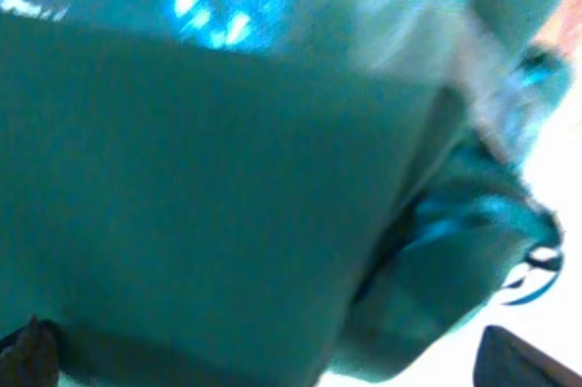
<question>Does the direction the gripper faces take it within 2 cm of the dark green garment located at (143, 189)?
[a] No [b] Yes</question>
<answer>a</answer>
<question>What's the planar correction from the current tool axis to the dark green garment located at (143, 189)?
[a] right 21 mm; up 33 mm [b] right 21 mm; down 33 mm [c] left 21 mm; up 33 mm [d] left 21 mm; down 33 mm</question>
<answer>c</answer>
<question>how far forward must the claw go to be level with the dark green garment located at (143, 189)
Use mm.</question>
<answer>7 mm.</answer>
